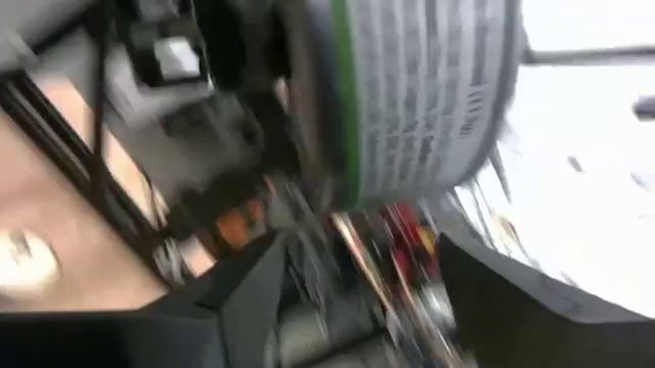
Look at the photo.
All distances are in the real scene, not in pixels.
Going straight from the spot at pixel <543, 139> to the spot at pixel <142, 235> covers 2.674 metres.
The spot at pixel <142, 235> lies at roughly 0.648 metres from the camera.
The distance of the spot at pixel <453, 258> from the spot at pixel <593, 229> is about 3.172 metres.
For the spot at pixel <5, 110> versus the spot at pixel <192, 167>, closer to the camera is the spot at pixel <5, 110>.
